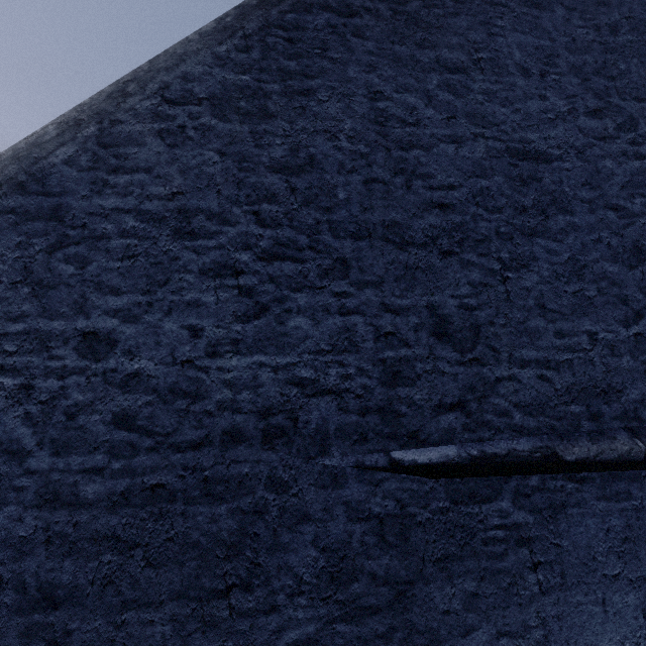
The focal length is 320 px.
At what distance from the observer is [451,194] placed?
8.01 ft

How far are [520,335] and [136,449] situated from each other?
2.62m

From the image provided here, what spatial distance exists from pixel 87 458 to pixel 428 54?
3.82 meters

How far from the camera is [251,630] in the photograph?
1.83 metres

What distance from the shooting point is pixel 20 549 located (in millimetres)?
1777

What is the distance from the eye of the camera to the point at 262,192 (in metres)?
2.28

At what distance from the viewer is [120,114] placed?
7.45ft

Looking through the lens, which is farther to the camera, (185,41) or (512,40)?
(512,40)

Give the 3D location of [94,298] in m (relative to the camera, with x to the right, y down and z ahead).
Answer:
(-1.44, -0.16, 2.04)

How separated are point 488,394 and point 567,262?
3.97 ft

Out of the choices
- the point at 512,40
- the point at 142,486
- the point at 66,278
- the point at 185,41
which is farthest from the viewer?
the point at 512,40

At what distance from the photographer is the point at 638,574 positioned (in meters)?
2.12

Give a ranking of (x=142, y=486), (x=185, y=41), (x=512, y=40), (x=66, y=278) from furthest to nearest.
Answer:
(x=512, y=40)
(x=185, y=41)
(x=66, y=278)
(x=142, y=486)

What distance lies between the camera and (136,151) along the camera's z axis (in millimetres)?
2234

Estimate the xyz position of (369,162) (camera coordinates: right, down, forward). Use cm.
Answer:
(35, -120, 242)

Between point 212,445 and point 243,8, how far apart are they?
335 centimetres

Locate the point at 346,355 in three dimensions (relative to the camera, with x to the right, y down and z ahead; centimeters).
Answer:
(16, 22, 214)

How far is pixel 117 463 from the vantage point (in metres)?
1.90

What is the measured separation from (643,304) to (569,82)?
1.97 m

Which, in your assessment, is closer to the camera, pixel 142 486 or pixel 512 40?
pixel 142 486

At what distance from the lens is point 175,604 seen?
71.3 inches

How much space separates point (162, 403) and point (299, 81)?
2526 millimetres

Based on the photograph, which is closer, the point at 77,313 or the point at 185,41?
the point at 77,313
